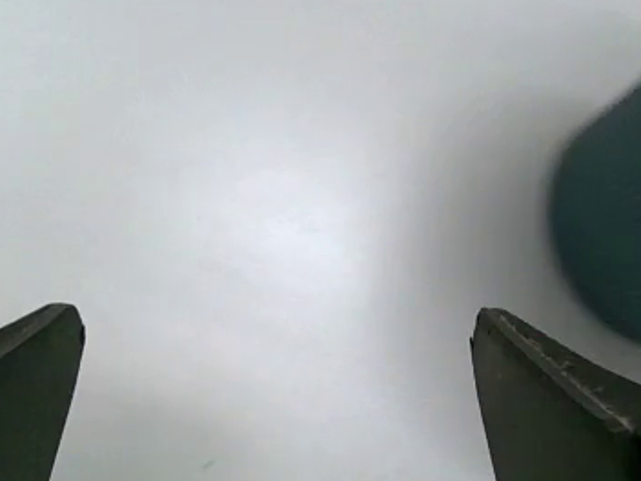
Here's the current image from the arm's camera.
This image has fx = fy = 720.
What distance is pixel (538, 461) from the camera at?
0.110 metres
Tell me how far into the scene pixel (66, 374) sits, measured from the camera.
0.143 metres
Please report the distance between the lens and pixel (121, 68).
0.425 metres
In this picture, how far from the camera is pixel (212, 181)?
0.423 metres
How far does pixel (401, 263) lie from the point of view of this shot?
0.437 metres
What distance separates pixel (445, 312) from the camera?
0.436 metres
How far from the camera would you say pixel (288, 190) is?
0.431 metres
